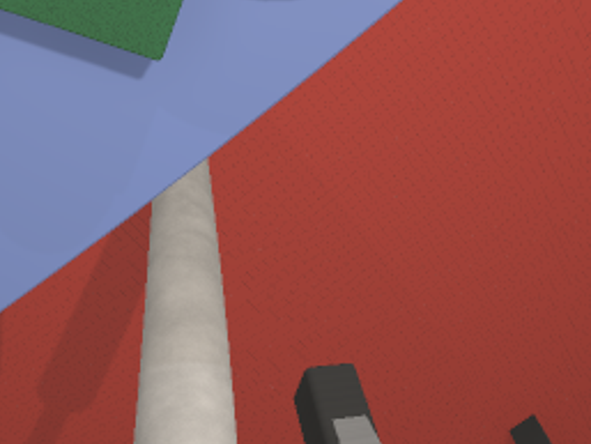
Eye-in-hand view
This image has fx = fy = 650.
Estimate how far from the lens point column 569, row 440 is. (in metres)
1.84 m

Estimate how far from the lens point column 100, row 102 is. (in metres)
0.36 m

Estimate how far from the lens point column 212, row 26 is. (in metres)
0.35 m

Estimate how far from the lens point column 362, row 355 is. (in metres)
1.49 m

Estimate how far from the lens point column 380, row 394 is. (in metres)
1.57 m

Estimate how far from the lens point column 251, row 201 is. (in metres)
1.25 m

